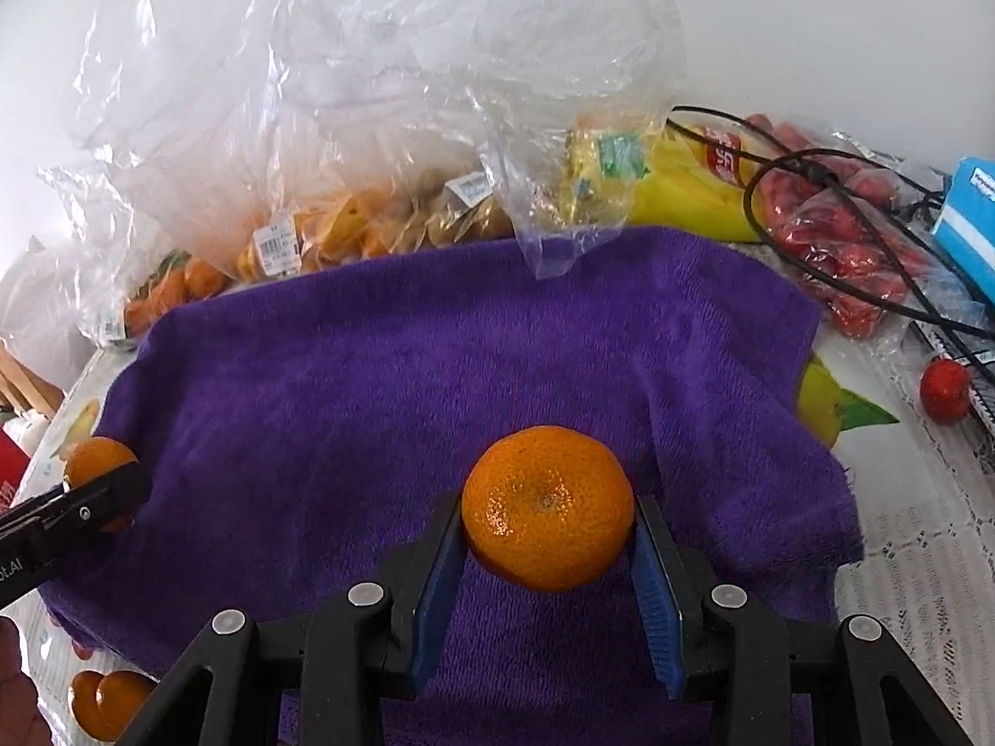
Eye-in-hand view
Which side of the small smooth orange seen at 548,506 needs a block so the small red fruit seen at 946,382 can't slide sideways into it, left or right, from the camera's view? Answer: Right.
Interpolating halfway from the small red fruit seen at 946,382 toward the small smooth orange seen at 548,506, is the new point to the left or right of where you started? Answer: Left.
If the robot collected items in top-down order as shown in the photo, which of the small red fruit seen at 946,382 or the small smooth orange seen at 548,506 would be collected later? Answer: The small smooth orange.
